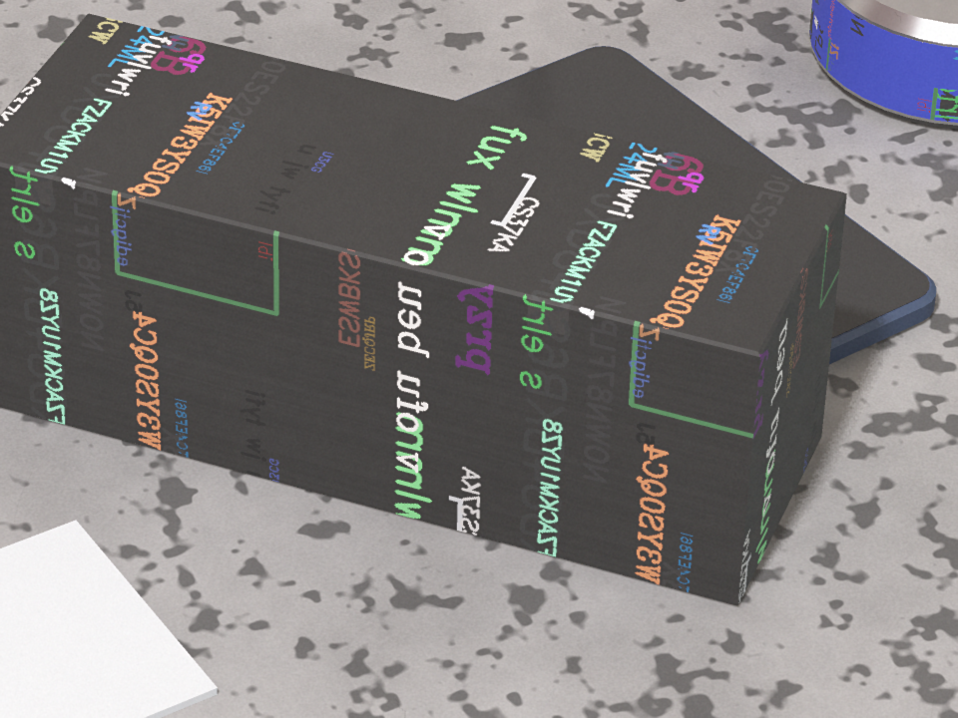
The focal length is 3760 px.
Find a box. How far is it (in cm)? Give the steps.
Location: (416, 302)
Edges: (356, 503), (452, 99)
Span in pixels = √((452 − 356)² + (503 − 99)²) = 415 px
Physical span ≈ 10.3 cm
Distance = focal length × physical span / span in pixels = 3760 × 10.3 / 415 = 93.3 cm
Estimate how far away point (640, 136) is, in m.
1.049
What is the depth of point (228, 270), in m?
0.904
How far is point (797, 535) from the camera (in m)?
0.930
